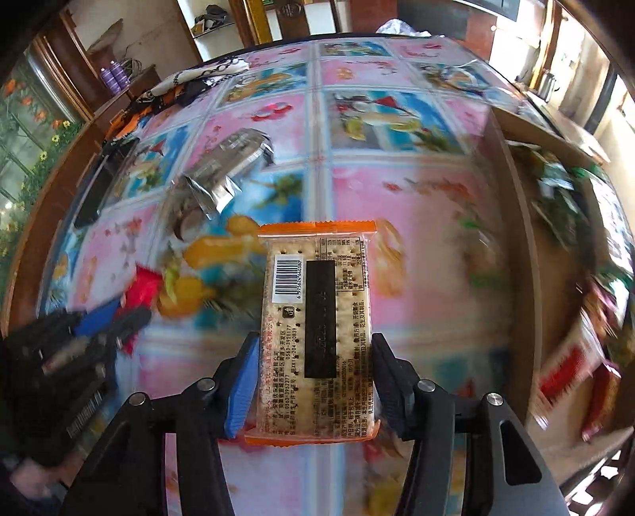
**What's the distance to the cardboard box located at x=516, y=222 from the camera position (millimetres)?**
Somewhere near 121 millimetres.

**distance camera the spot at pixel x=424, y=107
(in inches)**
8.1 inches.

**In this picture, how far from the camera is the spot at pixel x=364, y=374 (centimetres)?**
I'd say 10.1 centimetres.

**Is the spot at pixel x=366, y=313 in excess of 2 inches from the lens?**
Yes

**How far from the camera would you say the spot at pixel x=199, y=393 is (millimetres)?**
Approximately 68 millimetres.

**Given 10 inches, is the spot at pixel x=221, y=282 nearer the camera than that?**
Yes

